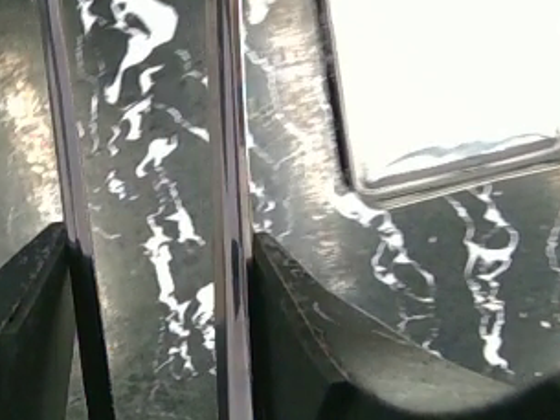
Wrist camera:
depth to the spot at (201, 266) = 0.353 meters
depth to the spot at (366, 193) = 0.358 meters
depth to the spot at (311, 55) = 0.330 meters
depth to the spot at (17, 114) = 0.307 meters
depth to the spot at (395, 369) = 0.080 meters
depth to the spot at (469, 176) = 0.368 meters
